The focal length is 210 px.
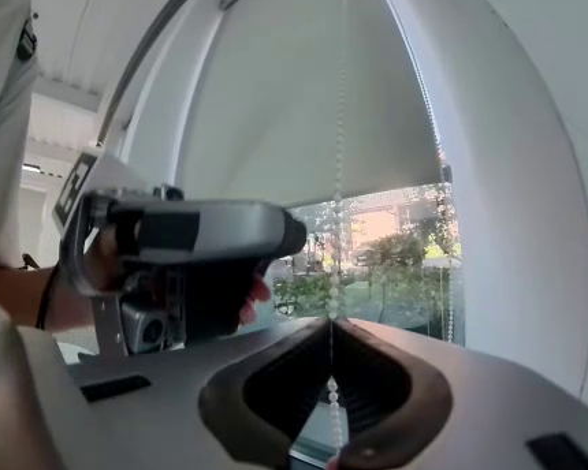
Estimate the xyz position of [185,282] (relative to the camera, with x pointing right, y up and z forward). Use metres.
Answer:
(-0.070, -0.031, 0.130)

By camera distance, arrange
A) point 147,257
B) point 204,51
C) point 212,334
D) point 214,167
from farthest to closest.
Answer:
point 204,51
point 214,167
point 212,334
point 147,257

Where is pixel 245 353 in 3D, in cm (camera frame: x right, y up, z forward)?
(-2.0, -4.6, 7.7)

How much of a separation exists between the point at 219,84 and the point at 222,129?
0.217 meters

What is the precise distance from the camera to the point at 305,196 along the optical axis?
0.336 meters

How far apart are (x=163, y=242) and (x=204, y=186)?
1.588 feet

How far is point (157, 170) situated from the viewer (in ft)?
2.038

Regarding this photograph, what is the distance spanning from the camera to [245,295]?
0.458 ft

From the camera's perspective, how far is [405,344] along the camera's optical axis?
2.84 inches

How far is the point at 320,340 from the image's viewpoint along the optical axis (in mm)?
98

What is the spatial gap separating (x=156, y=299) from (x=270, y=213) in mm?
98

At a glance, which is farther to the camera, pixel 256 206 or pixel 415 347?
pixel 256 206

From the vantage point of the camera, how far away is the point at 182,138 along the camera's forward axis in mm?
665

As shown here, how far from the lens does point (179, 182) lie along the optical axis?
0.627 m

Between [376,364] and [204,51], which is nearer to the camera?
[376,364]

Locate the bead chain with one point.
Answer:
(339, 135)

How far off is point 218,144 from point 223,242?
51.0 cm

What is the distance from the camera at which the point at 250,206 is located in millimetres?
97
